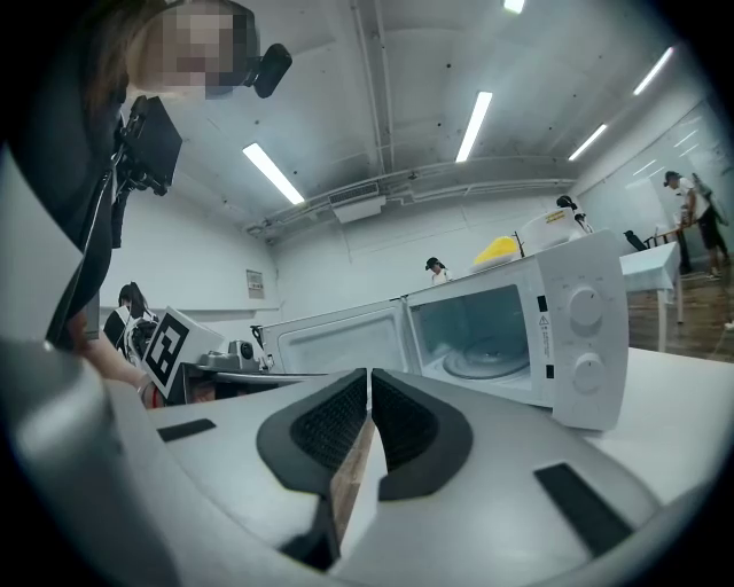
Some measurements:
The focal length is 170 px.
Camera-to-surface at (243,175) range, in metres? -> That's 1.96 m.
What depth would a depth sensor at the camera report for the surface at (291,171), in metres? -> That's 2.30 m.
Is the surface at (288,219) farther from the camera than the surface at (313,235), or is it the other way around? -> The surface at (313,235), I'd say.
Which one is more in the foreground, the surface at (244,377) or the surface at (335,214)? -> The surface at (244,377), by the look of it.
